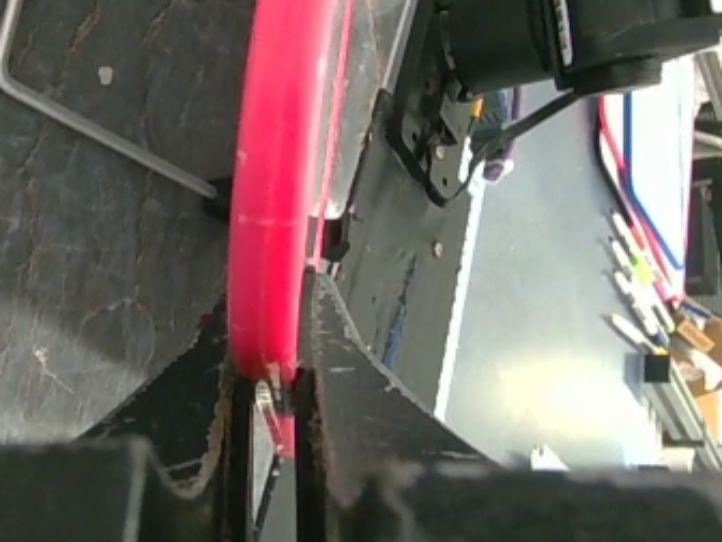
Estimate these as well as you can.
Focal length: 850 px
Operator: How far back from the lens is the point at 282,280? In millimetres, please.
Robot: ~74 millimetres
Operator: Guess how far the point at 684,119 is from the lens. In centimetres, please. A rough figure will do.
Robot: ~108 centimetres
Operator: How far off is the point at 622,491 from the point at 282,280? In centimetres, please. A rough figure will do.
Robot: ~4 centimetres
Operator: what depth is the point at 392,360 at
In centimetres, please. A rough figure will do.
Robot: ~43 centimetres
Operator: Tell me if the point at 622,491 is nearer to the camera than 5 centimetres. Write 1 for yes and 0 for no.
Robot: 1
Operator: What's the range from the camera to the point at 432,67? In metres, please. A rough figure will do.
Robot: ~0.48 metres
